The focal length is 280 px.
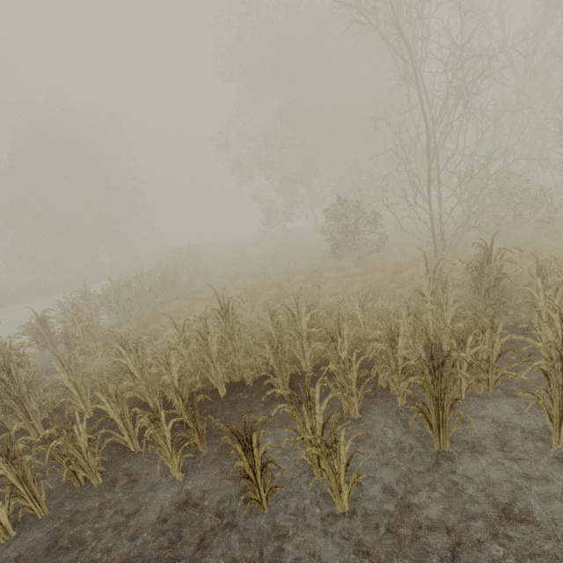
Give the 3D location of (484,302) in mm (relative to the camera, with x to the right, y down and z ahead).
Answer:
(4539, 463, 6301)

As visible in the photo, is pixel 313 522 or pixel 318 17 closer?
pixel 313 522

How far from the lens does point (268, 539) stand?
10.2 feet

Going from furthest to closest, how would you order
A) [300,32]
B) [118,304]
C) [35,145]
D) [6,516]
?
[35,145] > [300,32] > [118,304] > [6,516]

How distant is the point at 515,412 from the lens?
398 cm

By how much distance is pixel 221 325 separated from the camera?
599cm

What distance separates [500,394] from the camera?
14.2ft

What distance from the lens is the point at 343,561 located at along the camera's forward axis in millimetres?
2781

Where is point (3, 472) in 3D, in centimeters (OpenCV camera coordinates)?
(-346, 238, 350)

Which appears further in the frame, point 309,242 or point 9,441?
point 309,242

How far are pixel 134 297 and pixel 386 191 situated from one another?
10.9 m

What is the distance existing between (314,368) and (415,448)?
2.46m

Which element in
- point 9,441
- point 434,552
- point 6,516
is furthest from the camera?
point 9,441

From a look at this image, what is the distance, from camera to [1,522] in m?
3.67

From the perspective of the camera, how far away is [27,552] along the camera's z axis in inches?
137

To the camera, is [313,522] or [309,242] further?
[309,242]

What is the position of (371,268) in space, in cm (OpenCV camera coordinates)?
(337, -48, 1052)

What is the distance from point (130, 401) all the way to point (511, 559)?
647 centimetres

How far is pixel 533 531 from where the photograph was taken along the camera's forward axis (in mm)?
2715

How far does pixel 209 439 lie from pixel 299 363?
2.23 meters

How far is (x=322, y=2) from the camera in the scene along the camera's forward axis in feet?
64.0

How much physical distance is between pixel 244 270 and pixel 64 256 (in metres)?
28.7
